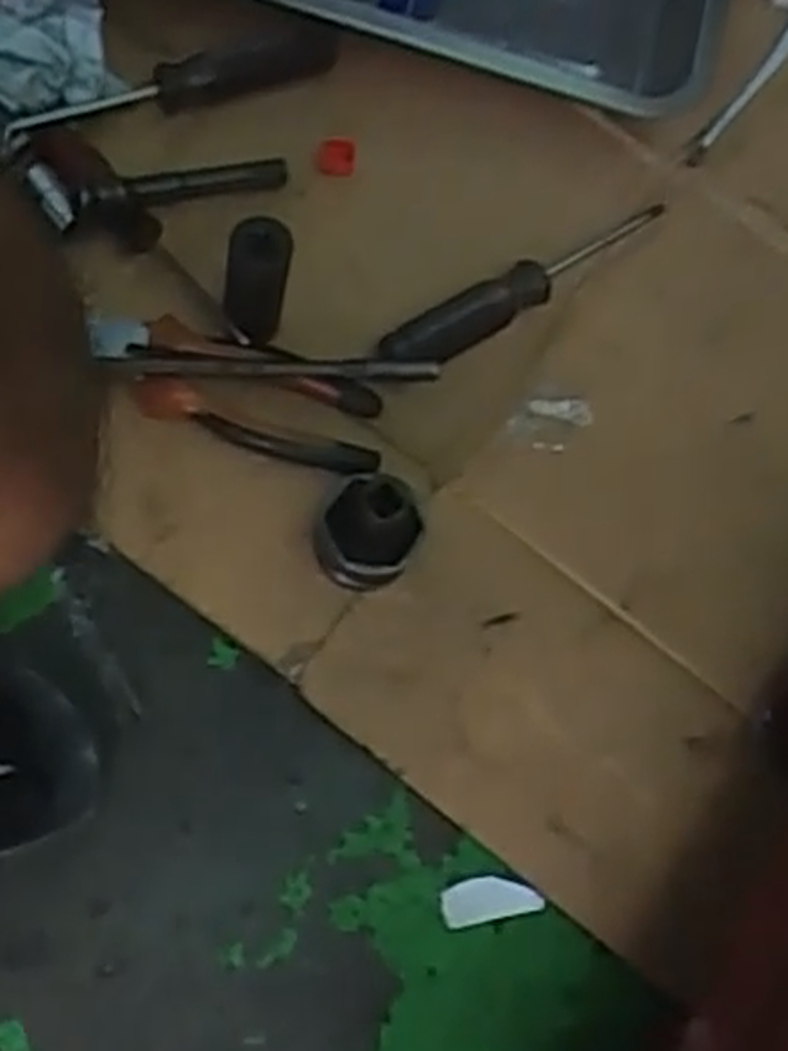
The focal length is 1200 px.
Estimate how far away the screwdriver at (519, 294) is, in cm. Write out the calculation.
Opposite edges: (383, 360), (665, 207)
Actual size parallel to the image plane ≈ 17.3 cm
Size in pixels = √((665 − 383)² + (360 − 207)²) = 321 px
Depth = focal length × actual size / size in pixels = 1200 × 17.3 / 321 = 64.7 cm
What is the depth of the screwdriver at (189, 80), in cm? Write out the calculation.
Opposite edges: (3, 129), (339, 44)
Actual size parallel to the image plane ≈ 19.4 cm
Size in pixels = √((339 − 3)² + (129 − 44)²) = 347 px
Depth = focal length × actual size / size in pixels = 1200 × 19.4 / 347 = 67.1 cm
